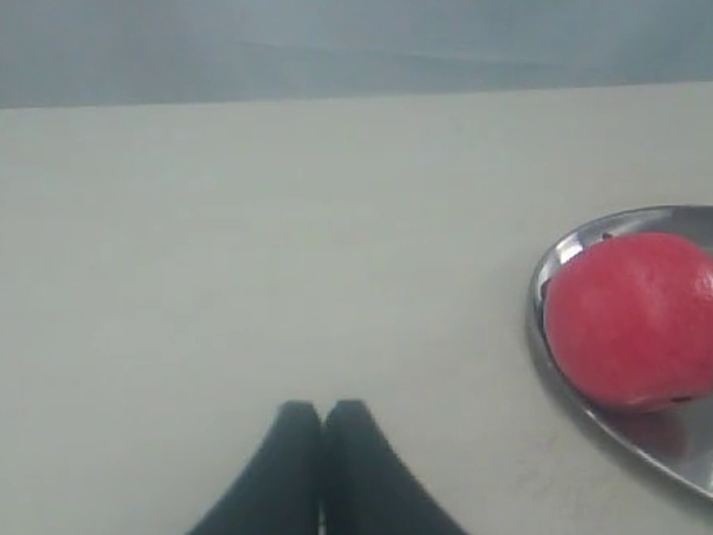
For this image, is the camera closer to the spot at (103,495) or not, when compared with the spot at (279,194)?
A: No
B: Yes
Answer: B
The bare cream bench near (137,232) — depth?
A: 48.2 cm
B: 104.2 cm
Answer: A
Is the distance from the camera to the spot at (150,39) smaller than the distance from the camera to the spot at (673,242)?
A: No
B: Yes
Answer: A
